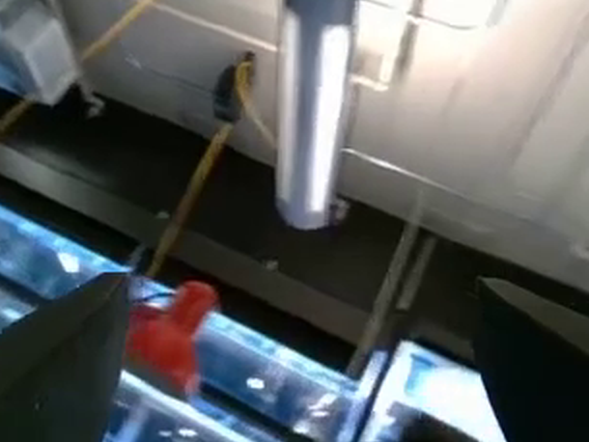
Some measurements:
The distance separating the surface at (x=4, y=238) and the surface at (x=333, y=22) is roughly 9 ft.
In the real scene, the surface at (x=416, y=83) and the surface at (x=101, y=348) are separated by 9 ft, point to point.
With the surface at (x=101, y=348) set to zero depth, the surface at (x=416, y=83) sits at 9 ft.
